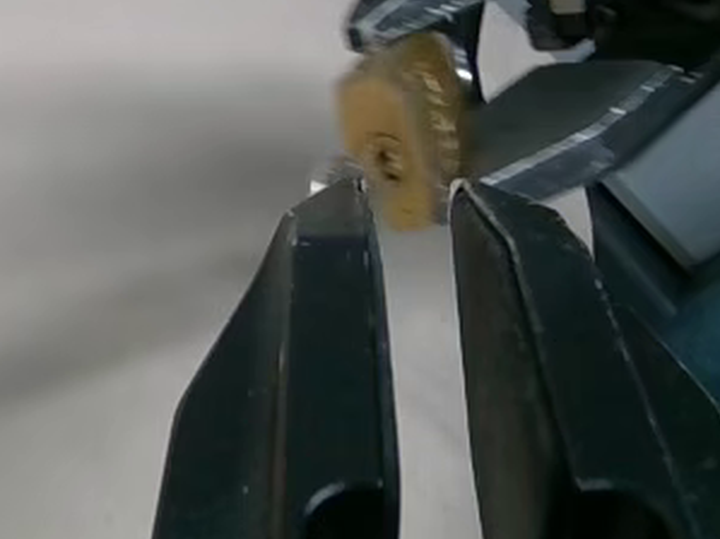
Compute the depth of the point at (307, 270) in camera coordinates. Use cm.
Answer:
~7.7 cm
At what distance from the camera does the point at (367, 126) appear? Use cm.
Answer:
~13.1 cm
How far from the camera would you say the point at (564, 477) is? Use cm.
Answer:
~6.4 cm
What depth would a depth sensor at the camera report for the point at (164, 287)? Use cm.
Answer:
~27.0 cm
